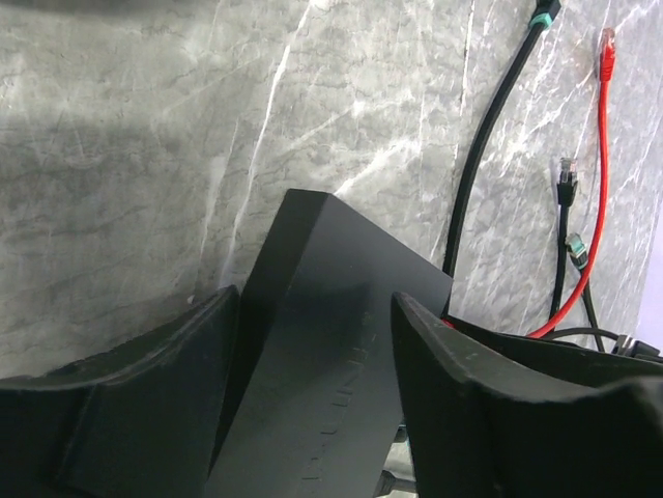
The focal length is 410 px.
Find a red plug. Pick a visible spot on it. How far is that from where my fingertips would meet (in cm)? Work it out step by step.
Where the fingertips would meet: at (313, 300), depth ≈ 14.9 cm
Red plug: at (608, 52), depth ≈ 34.6 cm
Ahead = object depth - fingertip depth = 34.6 - 14.9 = 19.7 cm
Right of the fingertips ≈ 24.6 cm
Down from the fingertips ≈ -18.9 cm
Distance = √(ahead² + right² + down²) = √(19.7² + 24.6² + (-18.9)²) = 36.7 cm
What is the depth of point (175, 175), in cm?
13.2
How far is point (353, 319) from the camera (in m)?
0.16
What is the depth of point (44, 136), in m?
0.11
